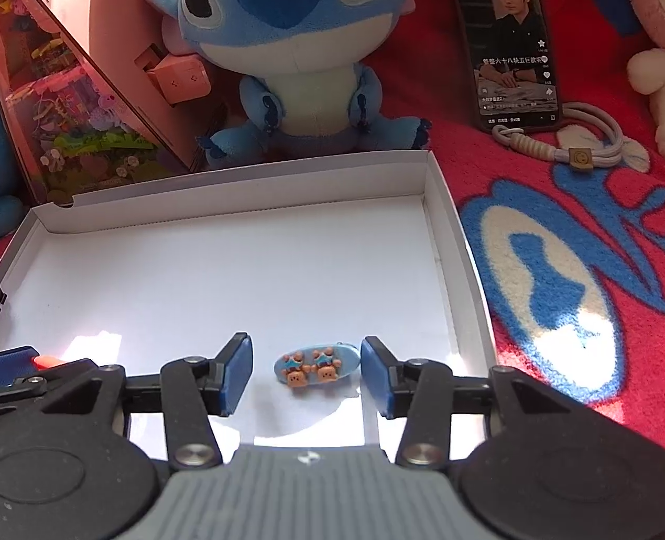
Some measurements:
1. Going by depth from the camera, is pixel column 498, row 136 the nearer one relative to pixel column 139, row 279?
nope
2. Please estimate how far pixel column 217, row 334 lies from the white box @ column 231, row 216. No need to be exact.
That's roughly 3 in.
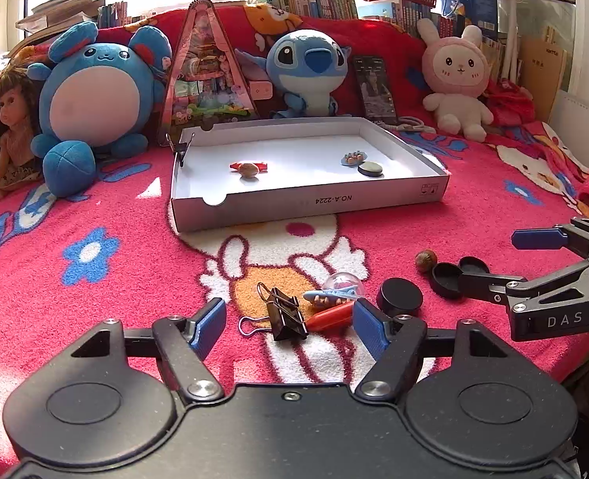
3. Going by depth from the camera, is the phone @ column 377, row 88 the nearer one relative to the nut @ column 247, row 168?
nope
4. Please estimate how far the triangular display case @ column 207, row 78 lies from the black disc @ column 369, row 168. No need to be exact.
That's roughly 12 in.
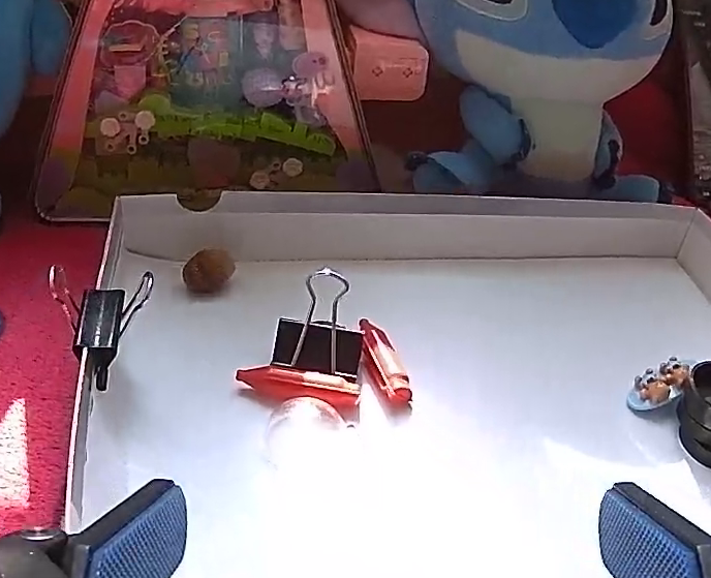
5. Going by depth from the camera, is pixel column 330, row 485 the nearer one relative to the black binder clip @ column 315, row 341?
yep
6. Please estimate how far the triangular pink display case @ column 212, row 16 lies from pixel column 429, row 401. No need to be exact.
That's roughly 8 in.
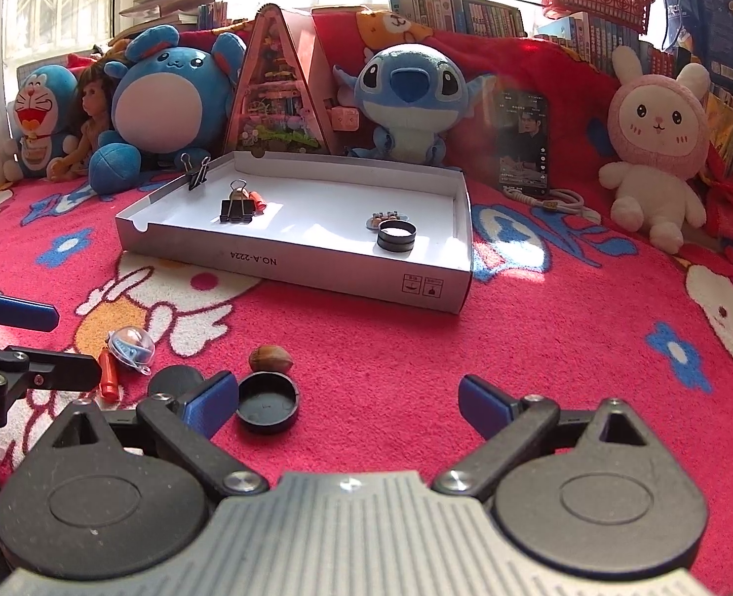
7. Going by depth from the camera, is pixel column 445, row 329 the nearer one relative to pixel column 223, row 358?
nope
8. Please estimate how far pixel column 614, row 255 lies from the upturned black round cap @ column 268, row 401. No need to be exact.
That's roughly 14 in.
